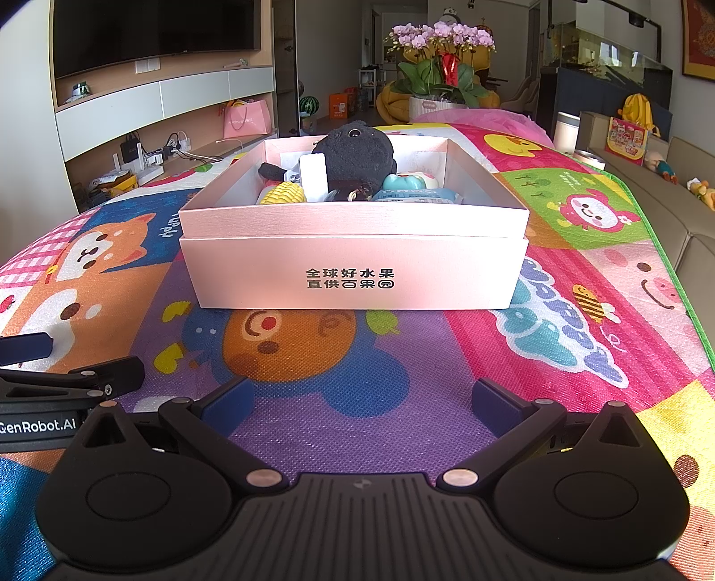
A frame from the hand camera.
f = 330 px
The spot at (x=105, y=285) lies at roughly 0.22 meters from the camera.
From the viewpoint of this photo, the spot at (x=172, y=413) is 0.07 meters away.
The spot at (x=188, y=541) lies at roughly 0.04 meters from the camera.
Of the spot at (x=136, y=238) and the spot at (x=575, y=311), nearest the camera position is the spot at (x=575, y=311).
